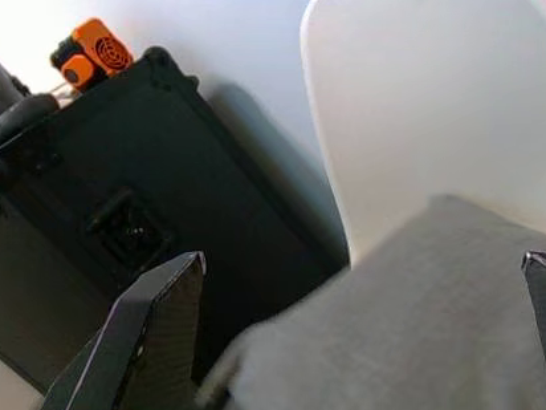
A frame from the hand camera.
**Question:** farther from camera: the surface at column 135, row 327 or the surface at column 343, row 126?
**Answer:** surface at column 343, row 126

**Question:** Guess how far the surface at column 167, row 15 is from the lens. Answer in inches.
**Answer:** 31.7

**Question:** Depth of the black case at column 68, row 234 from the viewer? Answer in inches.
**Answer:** 24.9

